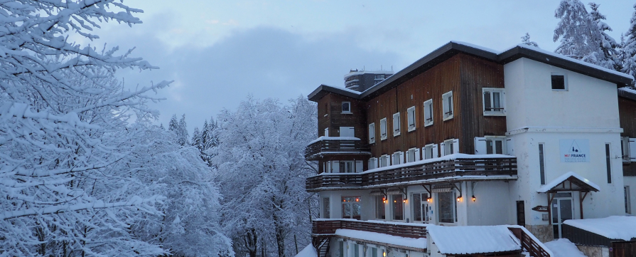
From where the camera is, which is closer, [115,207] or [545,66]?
[115,207]

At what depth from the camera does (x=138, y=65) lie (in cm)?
657

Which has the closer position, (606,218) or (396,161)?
(606,218)

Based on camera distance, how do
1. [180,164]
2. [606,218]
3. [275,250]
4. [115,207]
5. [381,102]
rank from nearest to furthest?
[115,207] → [606,218] → [180,164] → [381,102] → [275,250]

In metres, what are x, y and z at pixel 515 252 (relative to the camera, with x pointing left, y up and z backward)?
(-9.02, -5.65, -25.75)

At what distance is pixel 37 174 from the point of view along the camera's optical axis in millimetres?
5671

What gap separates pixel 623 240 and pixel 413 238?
9.63 m

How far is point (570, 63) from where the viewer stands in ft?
95.0

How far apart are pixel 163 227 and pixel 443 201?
17458 mm

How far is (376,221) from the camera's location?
34760 mm

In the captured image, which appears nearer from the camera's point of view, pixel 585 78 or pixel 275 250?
pixel 585 78

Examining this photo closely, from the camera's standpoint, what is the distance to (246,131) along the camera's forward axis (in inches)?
2049

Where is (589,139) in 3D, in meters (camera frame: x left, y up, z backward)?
(-14.24, -0.60, -29.31)

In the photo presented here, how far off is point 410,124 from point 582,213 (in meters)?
12.7

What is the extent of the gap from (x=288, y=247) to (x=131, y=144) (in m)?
35.3

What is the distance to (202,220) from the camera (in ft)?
131

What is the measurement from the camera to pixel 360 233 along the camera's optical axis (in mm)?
37039

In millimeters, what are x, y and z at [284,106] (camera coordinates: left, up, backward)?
(3189, 2125, -55439)

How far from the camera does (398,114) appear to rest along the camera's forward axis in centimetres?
4020

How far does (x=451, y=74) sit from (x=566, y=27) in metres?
21.5

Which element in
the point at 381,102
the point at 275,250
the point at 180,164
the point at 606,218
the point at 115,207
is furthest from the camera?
the point at 275,250

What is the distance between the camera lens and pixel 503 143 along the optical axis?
30873mm

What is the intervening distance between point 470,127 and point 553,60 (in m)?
5.48
